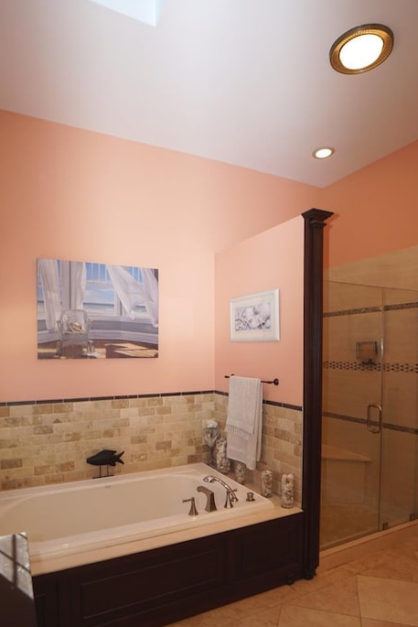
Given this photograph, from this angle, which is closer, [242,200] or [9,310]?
[9,310]

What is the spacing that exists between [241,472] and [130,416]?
0.95 meters

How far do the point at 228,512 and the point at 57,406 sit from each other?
139cm

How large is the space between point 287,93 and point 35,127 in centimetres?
172

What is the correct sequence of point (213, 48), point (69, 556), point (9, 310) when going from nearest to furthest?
1. point (69, 556)
2. point (213, 48)
3. point (9, 310)

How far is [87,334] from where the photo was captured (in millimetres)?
2836

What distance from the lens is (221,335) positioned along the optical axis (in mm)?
3255

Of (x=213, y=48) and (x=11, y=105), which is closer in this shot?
(x=213, y=48)

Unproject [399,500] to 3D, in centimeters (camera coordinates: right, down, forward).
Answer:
(155, 152, 297)

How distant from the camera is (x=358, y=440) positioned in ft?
10.5

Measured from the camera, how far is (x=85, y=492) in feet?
8.49

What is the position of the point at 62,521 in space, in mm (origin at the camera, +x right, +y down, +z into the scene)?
(-988, 1409, 2488)

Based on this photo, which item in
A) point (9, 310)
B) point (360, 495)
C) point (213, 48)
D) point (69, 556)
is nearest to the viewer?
point (69, 556)

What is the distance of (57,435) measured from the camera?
8.79ft

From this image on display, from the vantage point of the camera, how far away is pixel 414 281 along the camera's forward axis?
3039 millimetres

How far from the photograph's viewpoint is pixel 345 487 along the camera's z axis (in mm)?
3124

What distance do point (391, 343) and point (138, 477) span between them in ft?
7.50

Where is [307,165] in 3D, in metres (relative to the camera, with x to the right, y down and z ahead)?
(0.87, -1.27, 3.50)

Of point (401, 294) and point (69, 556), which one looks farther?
point (401, 294)

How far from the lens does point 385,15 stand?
6.52 ft

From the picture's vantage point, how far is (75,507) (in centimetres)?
255

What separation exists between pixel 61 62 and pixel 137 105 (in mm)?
518

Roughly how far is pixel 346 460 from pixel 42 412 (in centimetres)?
246
